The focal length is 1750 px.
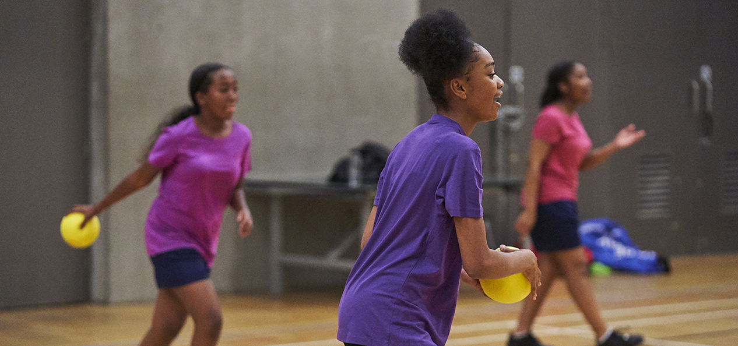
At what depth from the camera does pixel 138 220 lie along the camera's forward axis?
14.9m

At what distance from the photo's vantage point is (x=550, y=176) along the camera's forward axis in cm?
1066

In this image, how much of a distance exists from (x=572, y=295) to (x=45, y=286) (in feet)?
17.8

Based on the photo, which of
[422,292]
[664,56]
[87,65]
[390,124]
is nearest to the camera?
[422,292]

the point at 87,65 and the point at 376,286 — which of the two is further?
the point at 87,65

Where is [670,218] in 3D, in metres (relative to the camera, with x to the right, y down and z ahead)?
(3.76, 0.56, 21.84)

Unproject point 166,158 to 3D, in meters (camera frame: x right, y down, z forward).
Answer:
(-0.97, -0.07, 8.35)

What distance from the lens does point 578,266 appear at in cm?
1059

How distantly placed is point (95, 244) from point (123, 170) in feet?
2.18

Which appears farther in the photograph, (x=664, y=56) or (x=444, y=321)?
(x=664, y=56)

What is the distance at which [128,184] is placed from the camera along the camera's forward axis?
27.8ft

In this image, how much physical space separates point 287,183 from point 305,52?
6.97ft

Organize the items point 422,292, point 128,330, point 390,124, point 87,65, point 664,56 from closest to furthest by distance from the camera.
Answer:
point 422,292 < point 128,330 < point 87,65 < point 390,124 < point 664,56

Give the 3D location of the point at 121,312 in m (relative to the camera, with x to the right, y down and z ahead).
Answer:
(-1.97, 1.11, 13.91)

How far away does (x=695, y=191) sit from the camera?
22.1 m

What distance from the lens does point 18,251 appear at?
1408 cm

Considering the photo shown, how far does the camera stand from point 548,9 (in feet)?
66.1

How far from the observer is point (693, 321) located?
42.1 ft

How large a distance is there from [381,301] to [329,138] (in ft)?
41.2

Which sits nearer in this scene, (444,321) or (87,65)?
(444,321)

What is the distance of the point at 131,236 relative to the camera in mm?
14789

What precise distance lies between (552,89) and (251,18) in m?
5.46

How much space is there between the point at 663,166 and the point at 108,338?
11.5 m
